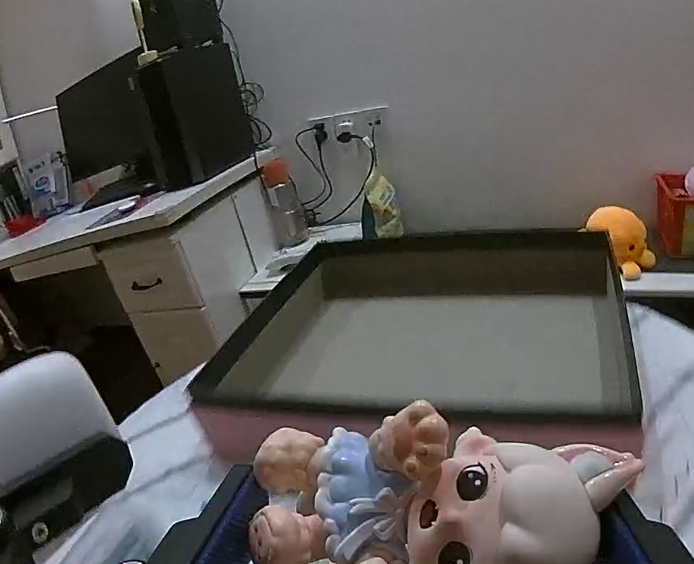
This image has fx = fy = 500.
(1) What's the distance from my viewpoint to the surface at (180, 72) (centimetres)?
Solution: ~116.5 centimetres.
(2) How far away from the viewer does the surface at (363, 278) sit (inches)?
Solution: ~19.0 inches.
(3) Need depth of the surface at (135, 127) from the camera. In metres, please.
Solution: ~1.446 metres.
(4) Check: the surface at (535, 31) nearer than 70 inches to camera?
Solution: Yes.
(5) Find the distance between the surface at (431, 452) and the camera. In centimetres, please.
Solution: ~8.7 centimetres.
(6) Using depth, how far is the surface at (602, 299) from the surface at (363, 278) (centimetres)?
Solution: ~22.3 centimetres.
